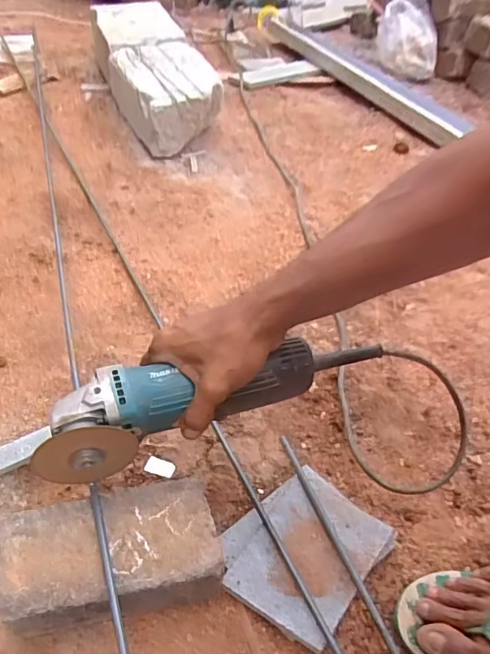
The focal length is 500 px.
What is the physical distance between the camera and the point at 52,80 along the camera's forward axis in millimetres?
1489

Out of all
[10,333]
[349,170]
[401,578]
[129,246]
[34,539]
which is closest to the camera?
[34,539]

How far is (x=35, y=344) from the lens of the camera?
2.256ft

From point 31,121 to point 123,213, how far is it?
1.510 ft

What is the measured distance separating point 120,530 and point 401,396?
42.5cm

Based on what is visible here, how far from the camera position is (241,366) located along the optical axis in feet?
1.397

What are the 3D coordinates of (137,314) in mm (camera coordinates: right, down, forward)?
(-165, -7, 760)

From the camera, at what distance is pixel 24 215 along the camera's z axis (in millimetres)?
951

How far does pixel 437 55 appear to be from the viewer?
1.627 metres

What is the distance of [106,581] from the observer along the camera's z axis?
0.383 m

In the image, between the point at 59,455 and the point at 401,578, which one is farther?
the point at 401,578

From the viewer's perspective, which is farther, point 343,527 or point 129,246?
point 129,246

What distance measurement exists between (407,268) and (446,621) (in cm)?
30.6

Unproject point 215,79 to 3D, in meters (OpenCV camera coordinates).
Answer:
(-0.084, -0.473, 1.228)

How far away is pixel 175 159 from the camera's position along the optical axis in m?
1.173

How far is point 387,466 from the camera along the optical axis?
602mm

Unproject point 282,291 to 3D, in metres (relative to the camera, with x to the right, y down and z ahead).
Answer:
(0.024, -0.018, 0.429)

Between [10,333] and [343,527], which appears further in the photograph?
[10,333]

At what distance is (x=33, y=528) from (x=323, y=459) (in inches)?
13.45

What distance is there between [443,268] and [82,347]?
17.73 inches

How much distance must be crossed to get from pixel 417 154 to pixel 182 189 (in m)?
0.517

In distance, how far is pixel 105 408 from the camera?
417 mm

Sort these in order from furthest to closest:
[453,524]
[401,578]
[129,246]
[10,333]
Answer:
1. [129,246]
2. [10,333]
3. [453,524]
4. [401,578]
